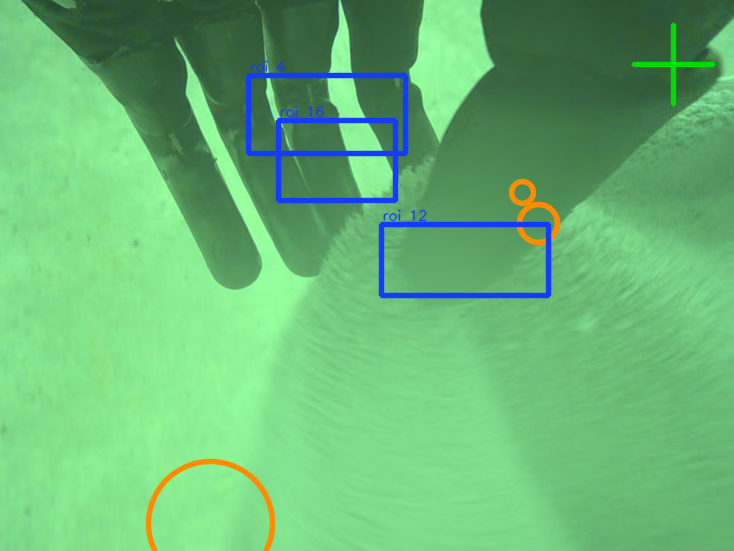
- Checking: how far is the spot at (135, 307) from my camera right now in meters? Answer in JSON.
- {"estimate_m": 0.574}
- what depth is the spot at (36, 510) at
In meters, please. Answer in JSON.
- {"estimate_m": 0.477}
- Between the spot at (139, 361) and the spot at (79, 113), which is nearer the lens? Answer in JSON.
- {"estimate": "spot at (139, 361)"}
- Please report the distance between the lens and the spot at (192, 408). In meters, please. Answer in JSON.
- {"estimate_m": 0.533}
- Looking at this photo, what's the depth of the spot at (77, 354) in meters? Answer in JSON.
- {"estimate_m": 0.545}
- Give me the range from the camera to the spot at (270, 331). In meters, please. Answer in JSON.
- {"estimate_m": 0.578}
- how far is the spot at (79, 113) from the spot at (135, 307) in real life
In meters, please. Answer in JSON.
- {"estimate_m": 0.344}
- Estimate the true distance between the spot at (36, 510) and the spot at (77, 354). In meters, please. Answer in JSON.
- {"estimate_m": 0.170}
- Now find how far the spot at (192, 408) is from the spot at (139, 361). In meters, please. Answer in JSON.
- {"estimate_m": 0.090}
